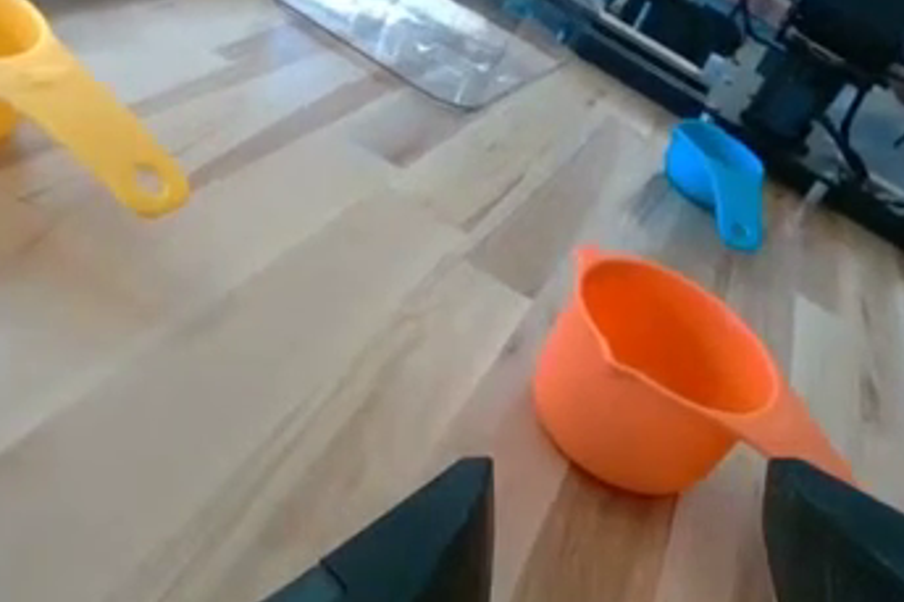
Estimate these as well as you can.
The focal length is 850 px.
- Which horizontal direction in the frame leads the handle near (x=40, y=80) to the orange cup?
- right
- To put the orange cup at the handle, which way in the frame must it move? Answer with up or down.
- up
